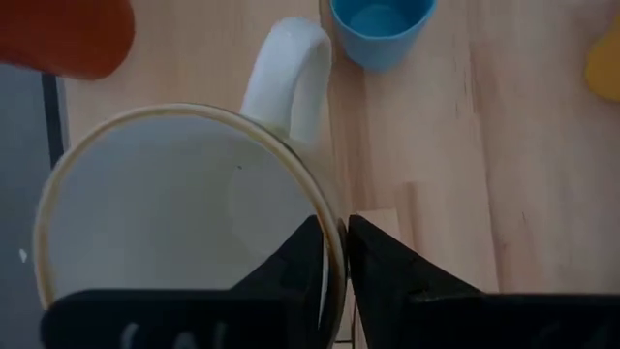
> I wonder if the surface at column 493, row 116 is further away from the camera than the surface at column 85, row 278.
yes
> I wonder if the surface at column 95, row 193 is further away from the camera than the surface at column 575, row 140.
no
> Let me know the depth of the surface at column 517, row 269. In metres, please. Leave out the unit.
0.314
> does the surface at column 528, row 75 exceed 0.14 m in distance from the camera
yes
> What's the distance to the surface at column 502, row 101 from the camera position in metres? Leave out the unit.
0.317
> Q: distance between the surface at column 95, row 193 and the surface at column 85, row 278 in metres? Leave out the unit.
0.034
